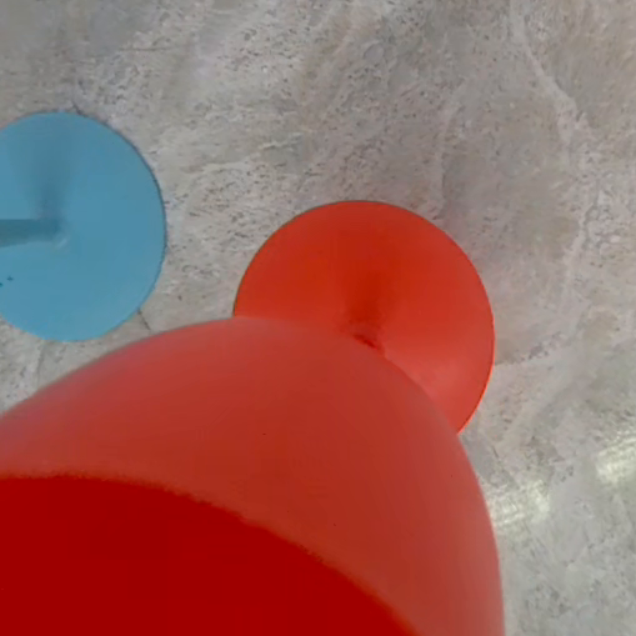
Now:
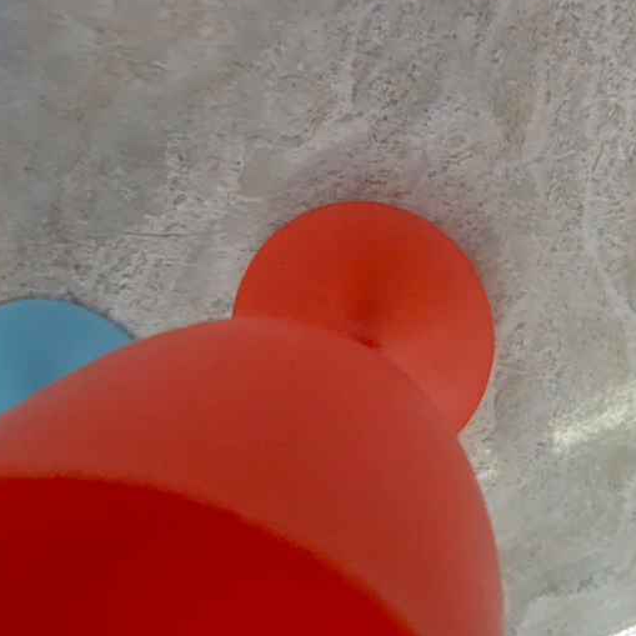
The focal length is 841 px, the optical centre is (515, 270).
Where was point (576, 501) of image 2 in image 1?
[522, 271]
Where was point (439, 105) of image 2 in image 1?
out of view
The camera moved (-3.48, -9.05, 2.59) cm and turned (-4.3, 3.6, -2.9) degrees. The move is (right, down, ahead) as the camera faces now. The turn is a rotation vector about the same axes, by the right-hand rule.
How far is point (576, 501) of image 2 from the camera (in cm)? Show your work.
Match in image 1: (522, 271)
Lens distortion: small, but non-square pixels can throw off triangulation
Depth ≈ 26.6 cm
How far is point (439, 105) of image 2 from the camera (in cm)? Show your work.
Match in image 1: out of view, so can't triangulate
Depth ≈ 24.7 cm
